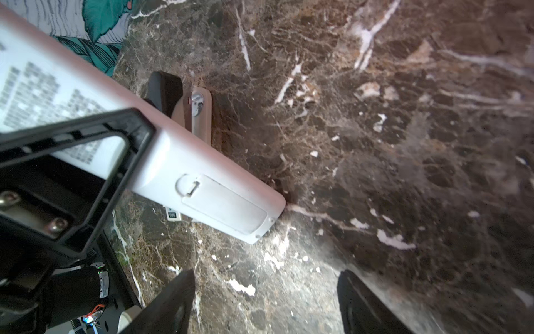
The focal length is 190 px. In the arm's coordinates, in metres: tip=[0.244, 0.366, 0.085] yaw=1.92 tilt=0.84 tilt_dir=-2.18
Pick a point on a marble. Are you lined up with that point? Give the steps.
Marble: at (373, 101)
Going straight down, the gripper lands at: (308, 254)
Error right in the image ≈ 0.056 m
Error up in the image ≈ 0.107 m
Image right, in the arm's axes = (cos(yaw), sin(yaw)) = (cos(1.92), sin(1.92)) = (-0.342, 0.940)
Image up, in the arm's axes = (-sin(yaw), cos(yaw)) = (-0.940, -0.342)
Move = error right * image right + error up * image up = 0.056 * (-0.342, 0.940) + 0.107 * (-0.940, -0.342) = (-0.120, 0.016) m
Goal = tip + move = (0.244, 0.366) + (-0.120, 0.016) = (0.124, 0.382) m
Length of the move = sqrt((-0.120)^2 + 0.016^2) = 0.121 m
Lined up (within 0.02 m)? 0.121 >= 0.02, so no
